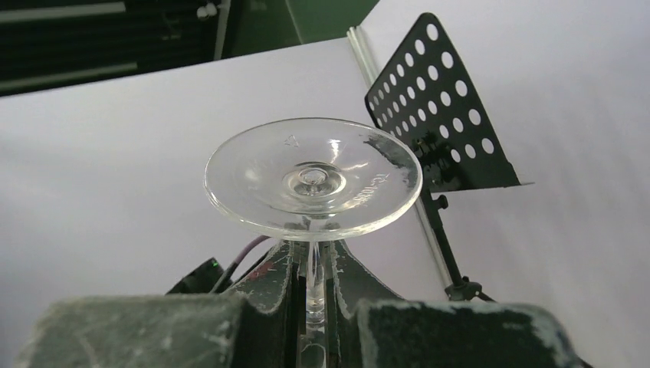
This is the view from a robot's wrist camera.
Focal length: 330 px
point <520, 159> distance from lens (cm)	66.6
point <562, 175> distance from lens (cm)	60.4
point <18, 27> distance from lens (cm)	187.6
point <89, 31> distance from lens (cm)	208.6
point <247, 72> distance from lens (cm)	85.1
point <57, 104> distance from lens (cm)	69.4
